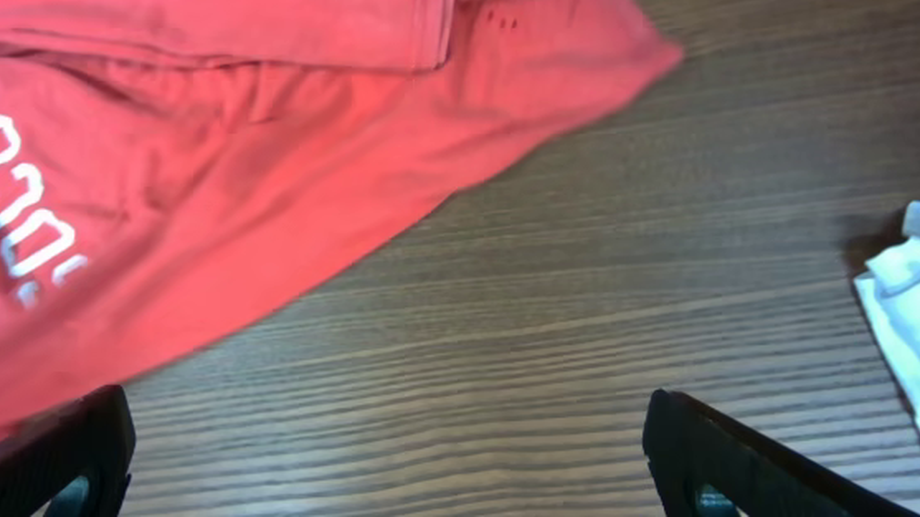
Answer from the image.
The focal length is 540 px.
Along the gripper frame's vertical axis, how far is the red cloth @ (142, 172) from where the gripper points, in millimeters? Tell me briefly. The gripper should go 31 millimetres down.
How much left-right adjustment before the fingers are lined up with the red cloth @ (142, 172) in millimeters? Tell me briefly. Just about 147 millimetres left.
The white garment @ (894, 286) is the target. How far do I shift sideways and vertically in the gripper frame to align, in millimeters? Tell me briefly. It's 223 millimetres right and 57 millimetres down.
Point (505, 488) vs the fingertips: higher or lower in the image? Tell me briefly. Point (505, 488) is lower in the image.
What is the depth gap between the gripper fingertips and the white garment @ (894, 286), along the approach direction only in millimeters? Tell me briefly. Approximately 136 millimetres.
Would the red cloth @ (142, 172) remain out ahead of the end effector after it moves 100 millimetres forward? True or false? True.
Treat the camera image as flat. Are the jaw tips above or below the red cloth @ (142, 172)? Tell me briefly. The jaw tips appear below the red cloth @ (142, 172) in the camera image.
